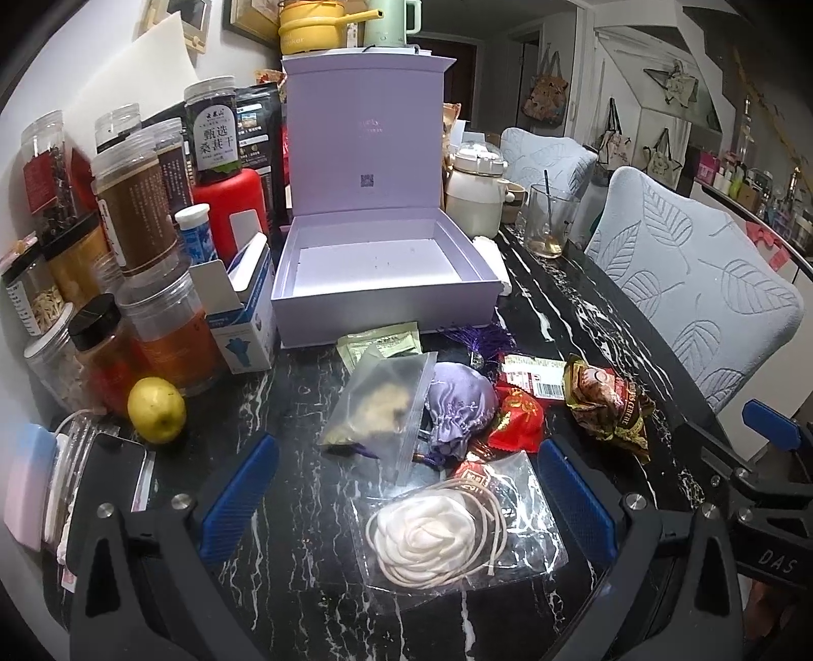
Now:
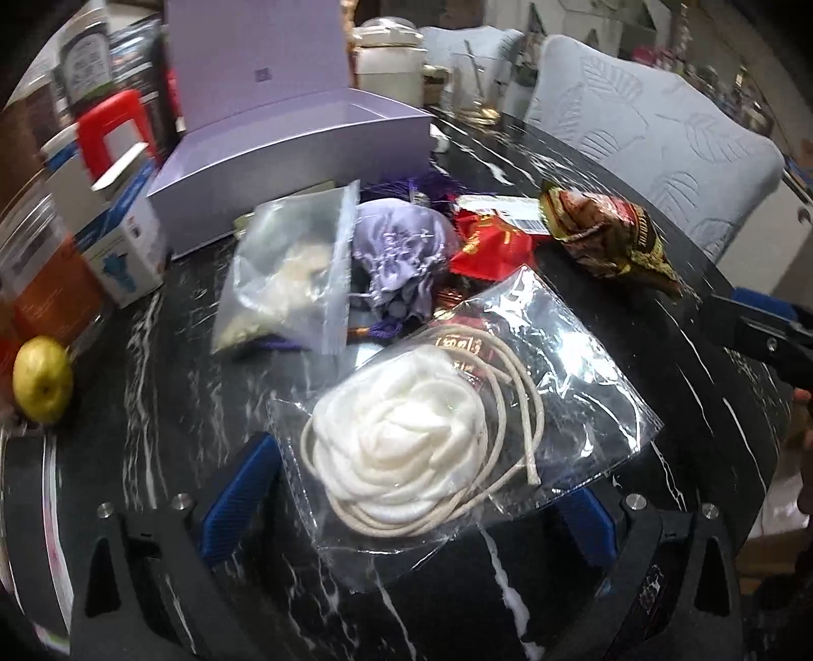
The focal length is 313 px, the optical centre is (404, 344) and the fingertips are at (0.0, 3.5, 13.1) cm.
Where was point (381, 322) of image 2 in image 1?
[433, 453]
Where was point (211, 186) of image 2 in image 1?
[322, 307]
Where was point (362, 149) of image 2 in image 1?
[443, 301]
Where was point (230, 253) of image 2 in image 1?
[331, 365]
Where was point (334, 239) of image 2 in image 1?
[414, 393]
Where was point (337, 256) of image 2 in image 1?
[414, 407]
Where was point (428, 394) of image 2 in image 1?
[446, 519]
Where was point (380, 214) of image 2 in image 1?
[447, 383]
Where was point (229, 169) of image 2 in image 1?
[339, 299]
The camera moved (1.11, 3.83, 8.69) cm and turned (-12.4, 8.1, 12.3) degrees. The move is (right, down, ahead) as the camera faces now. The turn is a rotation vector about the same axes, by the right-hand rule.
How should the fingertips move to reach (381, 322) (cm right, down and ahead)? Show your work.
In image 1: (433, 453)
Lens distortion: too large to triangulate
Estimated depth: about 14.1 cm
Right of the camera = (x - centre x) * depth / focal length = (381 - 404) * 14.1 / 313 = -1.0 cm
Down from the camera = (y - centre y) * depth / focal length = (322 - 344) * 14.1 / 313 = -1.0 cm
Offset = (right, down, depth) - fingertips = (-1.0, -1.0, 14.1) - (0.0, 3.5, 13.1) = (-1.0, -4.5, 1.0) cm
Is that point where the fingertips would close? no
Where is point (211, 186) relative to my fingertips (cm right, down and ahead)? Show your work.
In image 1: (322, 307)
Lens distortion: too large to triangulate
Estimated depth: about 16.3 cm
Right of the camera: about -13.2 cm
Down from the camera: about -10.8 cm
Offset = (right, down, depth) - fingertips = (-13.2, -10.8, 16.3) - (0.0, 3.5, 13.1) = (-13.2, -14.3, 3.2) cm
Is that point where the fingertips would close? no
